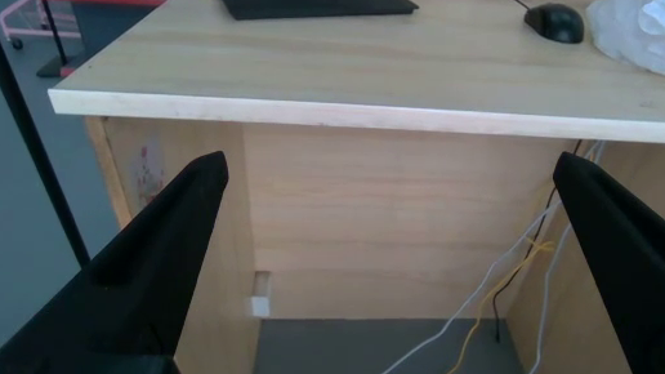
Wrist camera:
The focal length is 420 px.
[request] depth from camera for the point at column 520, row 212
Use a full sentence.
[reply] The estimated depth of the point at column 520, row 212 from the camera is 99.0 centimeters.
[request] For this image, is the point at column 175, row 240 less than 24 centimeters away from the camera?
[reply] Yep
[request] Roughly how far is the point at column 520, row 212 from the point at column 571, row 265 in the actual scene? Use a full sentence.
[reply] The point at column 571, row 265 lies at a distance from the point at column 520, row 212 of about 16.3 centimeters.
